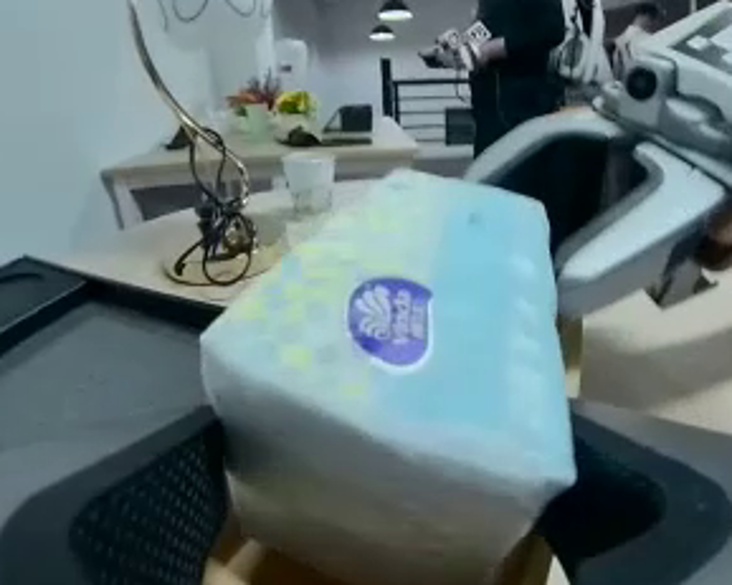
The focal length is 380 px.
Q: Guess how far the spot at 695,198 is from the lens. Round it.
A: approximately 12 cm
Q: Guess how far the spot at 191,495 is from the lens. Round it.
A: approximately 7 cm
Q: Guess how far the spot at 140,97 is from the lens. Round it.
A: approximately 131 cm
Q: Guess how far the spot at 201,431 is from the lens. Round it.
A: approximately 7 cm
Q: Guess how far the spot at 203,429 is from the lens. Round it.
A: approximately 7 cm
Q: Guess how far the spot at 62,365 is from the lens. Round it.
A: approximately 17 cm
